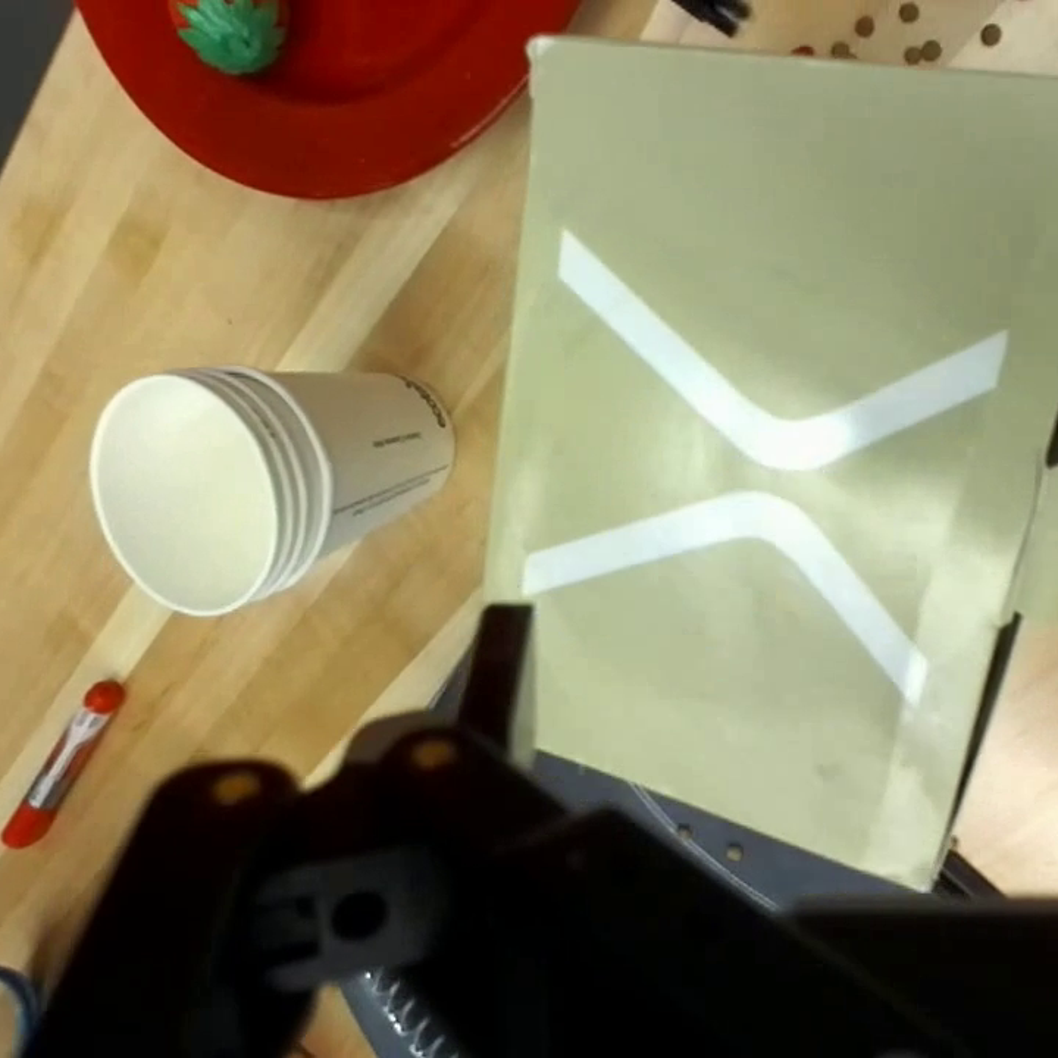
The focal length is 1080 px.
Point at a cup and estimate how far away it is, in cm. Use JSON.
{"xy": [259, 465], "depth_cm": 33.2}
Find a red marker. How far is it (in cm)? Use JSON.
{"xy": [30, 820], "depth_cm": 59.2}
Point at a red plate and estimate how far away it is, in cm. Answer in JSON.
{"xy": [396, 75], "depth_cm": 40.1}
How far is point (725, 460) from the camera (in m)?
0.213
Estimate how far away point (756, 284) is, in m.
0.203
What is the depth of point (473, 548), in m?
0.444
